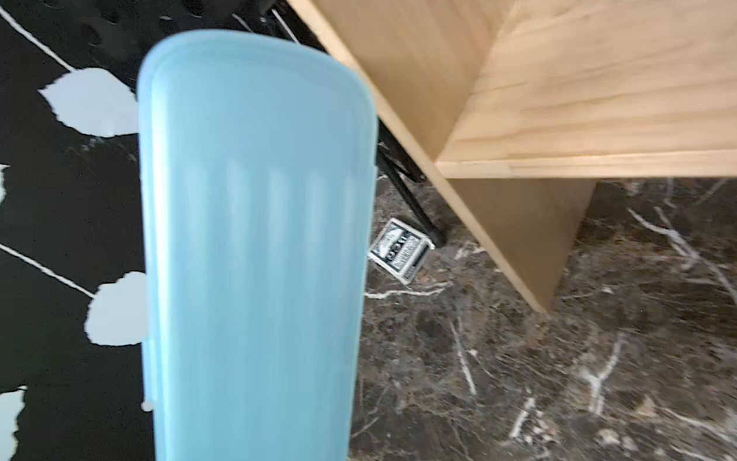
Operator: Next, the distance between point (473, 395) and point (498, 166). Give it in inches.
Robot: I get 9.6 in.
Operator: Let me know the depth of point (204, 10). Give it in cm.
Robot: 42.9 cm, roughly.
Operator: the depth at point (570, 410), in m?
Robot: About 0.312 m from the camera.
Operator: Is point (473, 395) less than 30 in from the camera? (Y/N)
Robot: Y
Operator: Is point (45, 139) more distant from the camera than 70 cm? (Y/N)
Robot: N
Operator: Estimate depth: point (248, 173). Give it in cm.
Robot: I'd estimate 14.4 cm.
